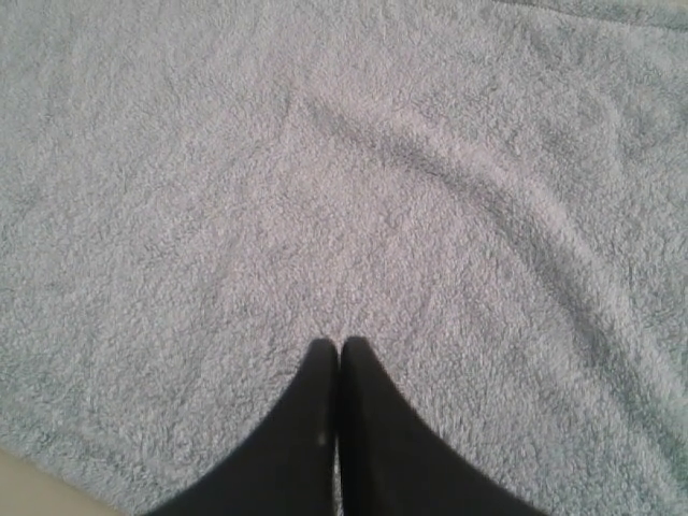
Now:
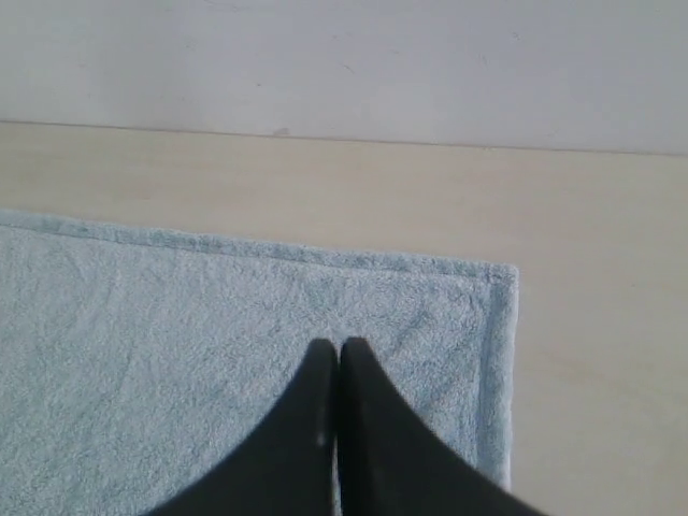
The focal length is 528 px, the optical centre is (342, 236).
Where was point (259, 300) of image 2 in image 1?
[465, 49]
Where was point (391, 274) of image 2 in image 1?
[665, 32]
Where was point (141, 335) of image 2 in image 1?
[302, 78]
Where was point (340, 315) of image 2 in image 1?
[587, 78]
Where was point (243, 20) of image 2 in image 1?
out of view
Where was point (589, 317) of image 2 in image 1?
out of view
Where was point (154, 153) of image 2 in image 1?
out of view
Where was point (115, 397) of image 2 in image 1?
[274, 145]
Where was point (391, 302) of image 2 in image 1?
[668, 67]
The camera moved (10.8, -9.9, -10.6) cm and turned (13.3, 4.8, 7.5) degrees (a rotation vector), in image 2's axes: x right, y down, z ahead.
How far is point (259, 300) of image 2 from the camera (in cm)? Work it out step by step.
Same point in image 1: (465, 49)
Lens distortion: small
Without the rotation = (465, 49) rotated by (-13.3, -4.8, -7.5) degrees = (398, 170)
Parallax in x = 398 − 259 = 139 px
Pixels from centre = 398 − 342 = 56 px
Depth = (focal length × move right − pixels from centre × move ahead) / parallax = (528 × 10.8 − 56 × (-10.6)) / 139 = (5702.4 − (-593.6)) / 139 = 6296 / 139 = 45.3 cm
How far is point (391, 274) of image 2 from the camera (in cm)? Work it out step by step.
Same point in image 1: (665, 32)
Lens distortion: small
Without the rotation = (665, 32) rotated by (-13.3, -4.8, -7.5) degrees = (571, 136)
Parallax in x = 571 − 391 = 180 px
Pixels from centre = 571 − 342 = 229 px
Depth = (focal length × move right − pixels from centre × move ahead) / parallax = (528 × 10.8 − 229 × (-10.6)) / 180 = (5702.4 − (-2427.4)) / 180 = 8129.8 / 180 = 45.2 cm
